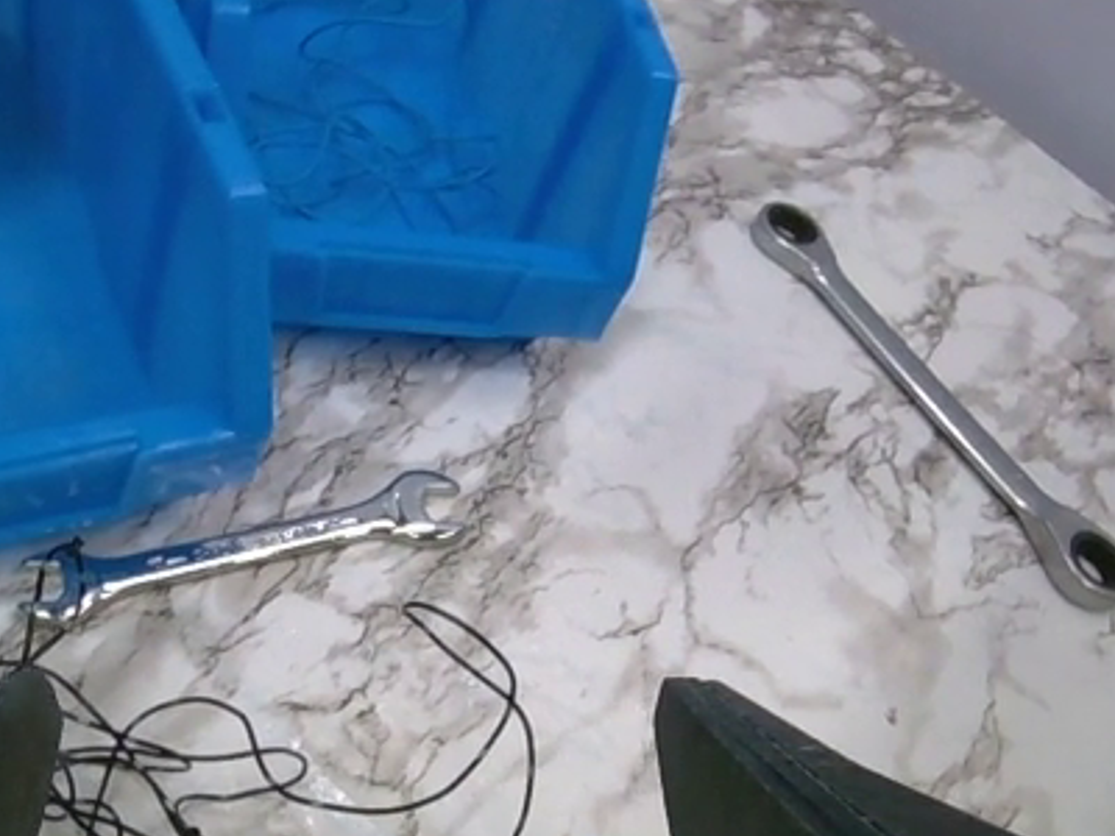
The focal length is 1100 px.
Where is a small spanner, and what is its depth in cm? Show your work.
Position in the image: (397, 516)
Edge pixels: (63, 584), (426, 508)
Apparent size = √((426 - 63)² + (584 - 508)²) = 371 px
Real size ≈ 12.1 cm
Depth = focal length · real size / apparent size = 1100 · 12.1 / 371 = 35.9 cm
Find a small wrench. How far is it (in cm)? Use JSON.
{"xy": [1091, 572], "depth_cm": 45.4}
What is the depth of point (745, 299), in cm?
48.6
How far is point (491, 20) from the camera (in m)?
0.484
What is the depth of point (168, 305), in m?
0.331
